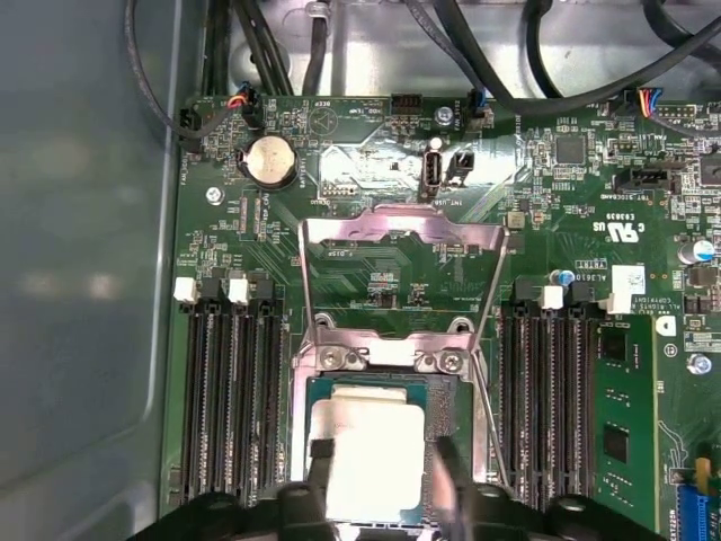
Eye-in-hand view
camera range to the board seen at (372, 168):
7.3 inches
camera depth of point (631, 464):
5.8 inches
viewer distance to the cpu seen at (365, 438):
6.2 inches
